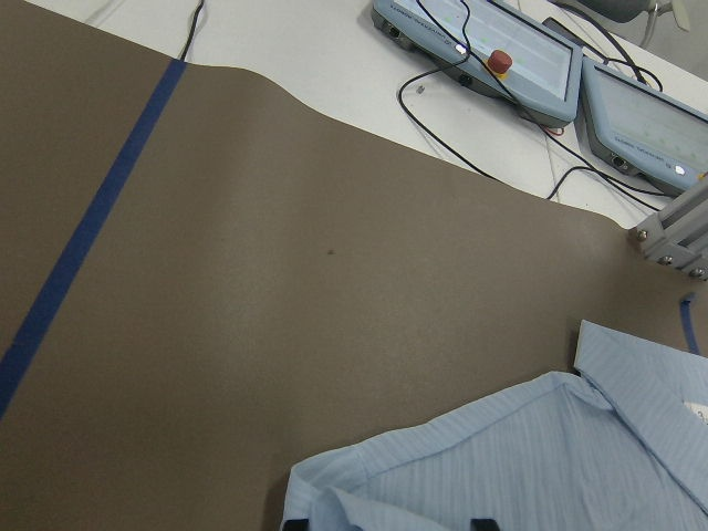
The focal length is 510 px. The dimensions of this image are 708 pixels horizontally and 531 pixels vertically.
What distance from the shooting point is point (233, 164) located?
305 mm

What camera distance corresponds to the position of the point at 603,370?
31.4 centimetres

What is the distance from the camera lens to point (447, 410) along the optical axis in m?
0.267

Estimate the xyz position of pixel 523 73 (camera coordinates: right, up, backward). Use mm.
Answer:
(223, 257, -678)

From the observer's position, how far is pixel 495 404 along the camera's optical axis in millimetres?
279

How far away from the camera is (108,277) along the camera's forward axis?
238 mm

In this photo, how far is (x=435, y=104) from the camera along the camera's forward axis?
61.9 centimetres

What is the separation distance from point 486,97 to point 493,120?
0.134 feet

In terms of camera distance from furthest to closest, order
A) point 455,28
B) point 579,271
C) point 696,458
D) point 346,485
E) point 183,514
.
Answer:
1. point 455,28
2. point 579,271
3. point 696,458
4. point 346,485
5. point 183,514

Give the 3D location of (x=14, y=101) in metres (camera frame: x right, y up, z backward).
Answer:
(-0.181, 0.089, -0.272)

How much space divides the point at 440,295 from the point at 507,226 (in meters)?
0.096

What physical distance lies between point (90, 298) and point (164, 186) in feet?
0.251

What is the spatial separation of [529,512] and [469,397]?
0.061 meters

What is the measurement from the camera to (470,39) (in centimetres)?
67.6

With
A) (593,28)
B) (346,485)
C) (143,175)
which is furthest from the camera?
(593,28)

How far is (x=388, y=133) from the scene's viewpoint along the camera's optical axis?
0.557 metres

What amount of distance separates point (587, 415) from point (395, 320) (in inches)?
4.99

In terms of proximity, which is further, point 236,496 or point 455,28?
point 455,28

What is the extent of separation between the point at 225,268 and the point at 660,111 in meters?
0.786

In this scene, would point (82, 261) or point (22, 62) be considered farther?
point (22, 62)

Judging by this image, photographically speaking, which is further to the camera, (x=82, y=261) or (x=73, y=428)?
(x=82, y=261)

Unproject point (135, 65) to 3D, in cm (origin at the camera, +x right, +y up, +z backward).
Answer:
(-13.7, 12.6, -32.0)

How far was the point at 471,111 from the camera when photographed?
641 millimetres
